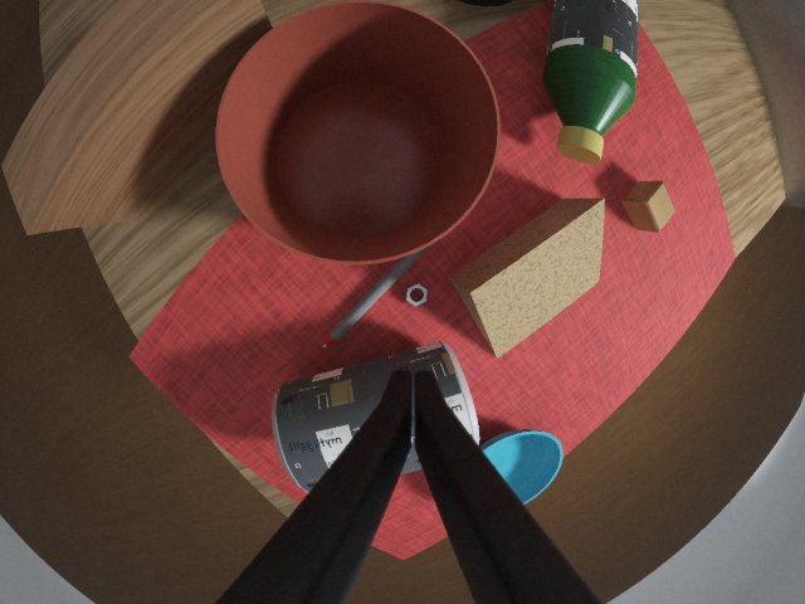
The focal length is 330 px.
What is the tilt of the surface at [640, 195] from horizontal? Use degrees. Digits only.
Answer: 90
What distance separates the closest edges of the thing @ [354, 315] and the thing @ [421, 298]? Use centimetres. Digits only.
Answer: 0.8
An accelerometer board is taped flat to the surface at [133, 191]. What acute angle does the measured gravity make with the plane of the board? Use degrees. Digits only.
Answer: 0
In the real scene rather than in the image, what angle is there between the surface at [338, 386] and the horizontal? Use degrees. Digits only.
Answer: 74
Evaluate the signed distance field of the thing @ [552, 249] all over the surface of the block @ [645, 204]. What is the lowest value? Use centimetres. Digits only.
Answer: 5.2
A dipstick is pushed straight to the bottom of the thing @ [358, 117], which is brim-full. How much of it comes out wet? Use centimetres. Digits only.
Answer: 8.3
